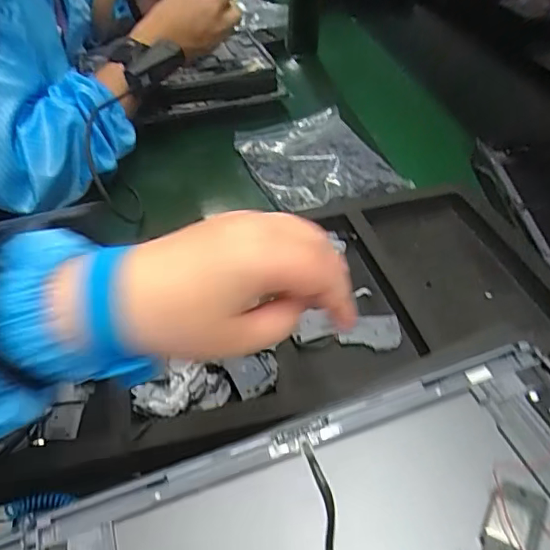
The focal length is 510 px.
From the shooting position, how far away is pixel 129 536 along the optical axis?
217 millimetres

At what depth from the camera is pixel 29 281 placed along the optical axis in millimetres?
226

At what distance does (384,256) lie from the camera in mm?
476

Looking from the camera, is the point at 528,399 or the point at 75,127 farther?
the point at 75,127

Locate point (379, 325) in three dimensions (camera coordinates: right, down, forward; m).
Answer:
(0.084, 0.041, 0.414)

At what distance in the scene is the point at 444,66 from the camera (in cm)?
117.5

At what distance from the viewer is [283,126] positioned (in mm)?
663

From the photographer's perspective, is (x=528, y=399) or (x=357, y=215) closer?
(x=528, y=399)

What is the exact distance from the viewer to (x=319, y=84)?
681mm

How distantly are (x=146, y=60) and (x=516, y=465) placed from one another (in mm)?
519

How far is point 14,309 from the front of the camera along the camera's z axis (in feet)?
0.724

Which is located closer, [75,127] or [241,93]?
[75,127]

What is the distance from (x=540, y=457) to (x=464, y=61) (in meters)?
1.131

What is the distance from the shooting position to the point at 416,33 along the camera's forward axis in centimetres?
110.0

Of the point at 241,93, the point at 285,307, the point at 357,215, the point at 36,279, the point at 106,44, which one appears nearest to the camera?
the point at 36,279

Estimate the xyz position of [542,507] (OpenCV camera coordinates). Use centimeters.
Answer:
(11.0, 9.5, 21.0)

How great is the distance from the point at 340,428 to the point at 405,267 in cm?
25.6

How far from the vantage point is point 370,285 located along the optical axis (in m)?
0.452

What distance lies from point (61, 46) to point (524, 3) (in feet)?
2.977

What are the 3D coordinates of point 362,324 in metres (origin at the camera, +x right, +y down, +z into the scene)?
(0.070, 0.040, 0.416)

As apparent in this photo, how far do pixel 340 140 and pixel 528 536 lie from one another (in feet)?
1.642

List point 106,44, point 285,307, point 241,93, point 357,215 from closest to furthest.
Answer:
point 285,307
point 357,215
point 241,93
point 106,44

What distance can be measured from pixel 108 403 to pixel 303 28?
76.6cm
